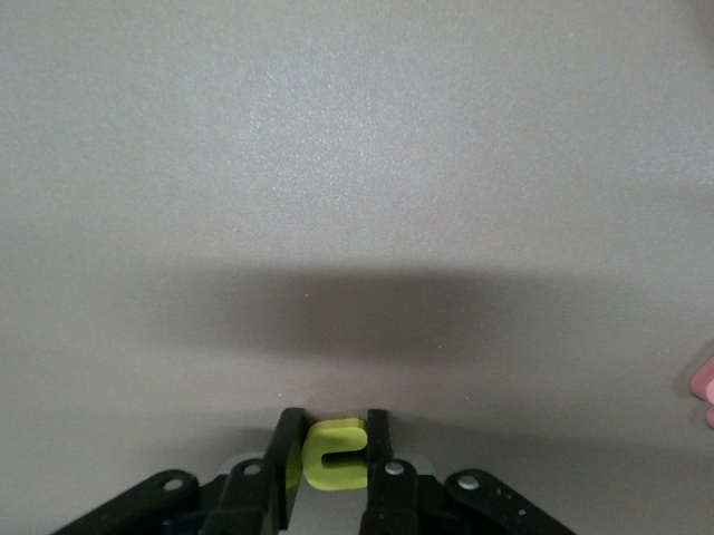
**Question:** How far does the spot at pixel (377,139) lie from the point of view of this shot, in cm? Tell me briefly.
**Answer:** Somewhere near 14.4 cm.

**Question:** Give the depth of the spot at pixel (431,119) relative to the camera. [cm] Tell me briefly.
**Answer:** Around 14.3 cm.

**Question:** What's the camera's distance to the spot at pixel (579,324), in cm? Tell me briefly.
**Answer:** Roughly 15.1 cm.

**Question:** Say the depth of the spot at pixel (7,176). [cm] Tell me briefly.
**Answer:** The camera is 14.6 cm from the spot at pixel (7,176).

